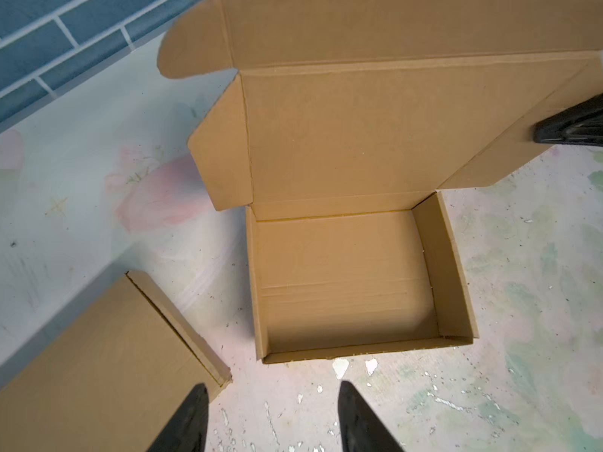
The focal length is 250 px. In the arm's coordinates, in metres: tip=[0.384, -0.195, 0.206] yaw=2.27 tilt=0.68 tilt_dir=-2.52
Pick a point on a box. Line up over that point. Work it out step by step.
Box: at (98, 394)
Spot straight below the gripper: (258, 338)
Error right in the image ≈ -0.148 m
Error up in the image ≈ -0.043 m
Image right, in the arm's axes = (cos(yaw), sin(yaw)) = (cos(2.27), sin(2.27)) = (-0.644, 0.765)
Image up, in the arm's axes = (-sin(yaw), cos(yaw)) = (-0.765, -0.644)
Move = error right · image right + error up · image up = -0.148 · (-0.644, 0.765) + (-0.043) · (-0.765, -0.644) = (0.128, -0.086) m
New position = tip + move = (0.384, -0.195) + (0.128, -0.086) = (0.512, -0.281) m
Length of the move = √(0.128² + (-0.086)²) = 0.154 m
Lined up to begin with (within 0.02 m)? 0.154 ≥ 0.02, so no
